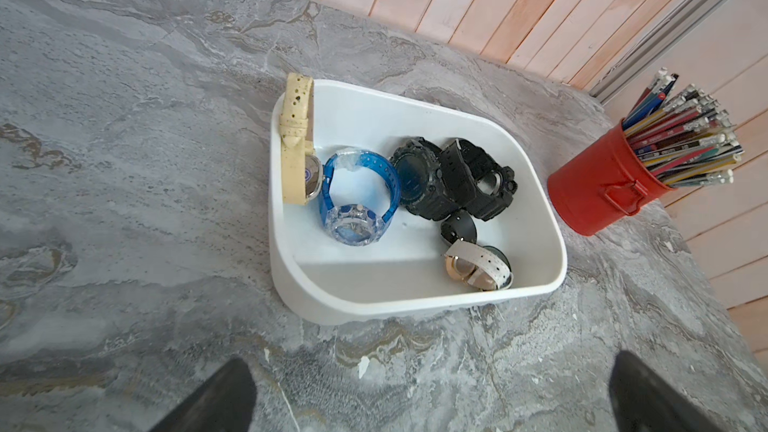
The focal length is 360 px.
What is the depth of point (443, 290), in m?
0.294
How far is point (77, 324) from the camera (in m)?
0.180
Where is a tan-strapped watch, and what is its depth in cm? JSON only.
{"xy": [302, 167], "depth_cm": 22.7}
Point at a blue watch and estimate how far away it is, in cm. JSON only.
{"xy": [352, 223], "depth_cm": 25.5}
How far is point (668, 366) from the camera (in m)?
0.411
